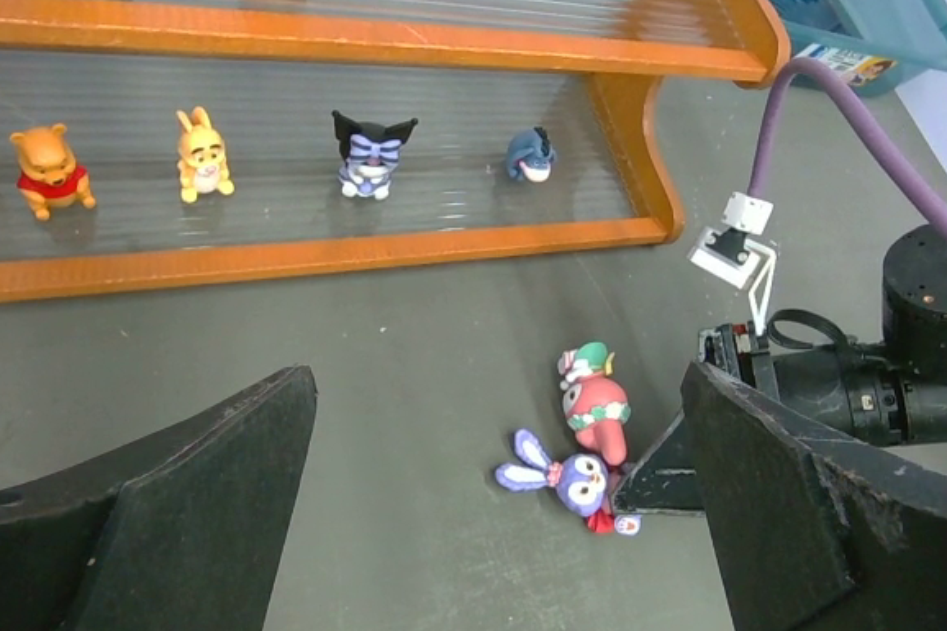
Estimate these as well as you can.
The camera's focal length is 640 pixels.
the purple bunny depth value (inches) = 15
